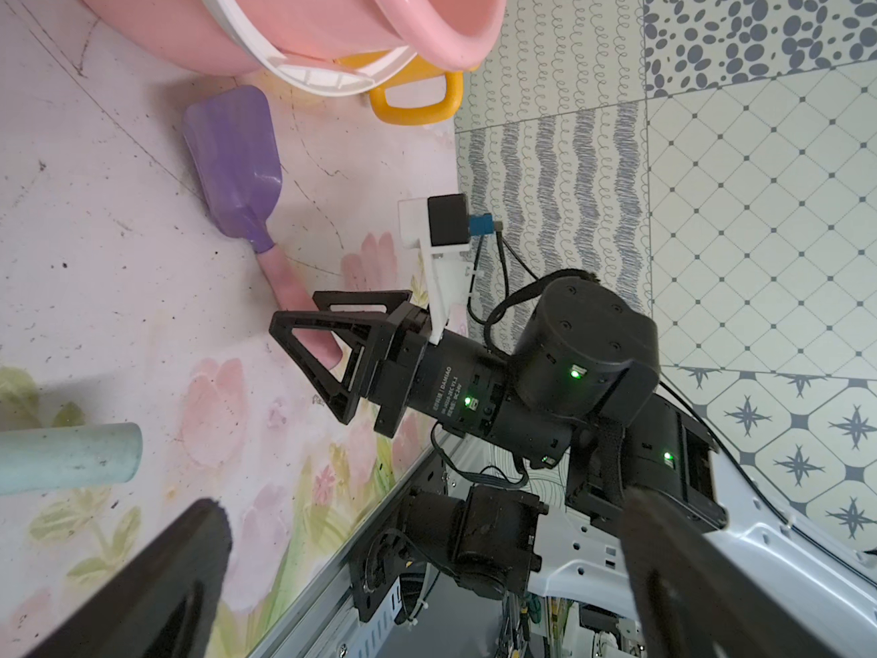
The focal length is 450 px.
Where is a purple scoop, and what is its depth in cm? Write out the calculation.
Location: (230, 141)
Edge pixels: (202, 185), (278, 160)
Apparent size = sqrt((278 - 202)^2 + (185 - 160)^2) = 80 px
Physical size: about 4.8 cm
Depth = focal length * physical size / apparent size = 450 * 4.8 / 80 = 27.0 cm
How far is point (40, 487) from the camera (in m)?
0.185
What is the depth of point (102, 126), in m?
0.236
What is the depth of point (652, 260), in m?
0.640
